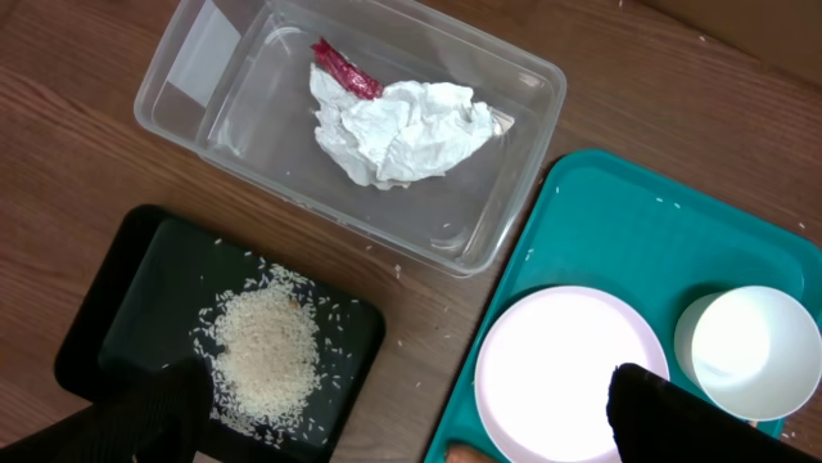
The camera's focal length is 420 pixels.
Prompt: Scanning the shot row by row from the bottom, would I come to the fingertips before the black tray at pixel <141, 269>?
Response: yes

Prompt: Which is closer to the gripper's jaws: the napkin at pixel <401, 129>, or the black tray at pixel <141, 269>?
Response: napkin

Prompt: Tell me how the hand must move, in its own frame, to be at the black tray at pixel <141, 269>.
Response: 27.6 cm to the left / 14.8 cm down / 29.2 cm forward

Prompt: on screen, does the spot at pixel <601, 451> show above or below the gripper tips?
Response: below

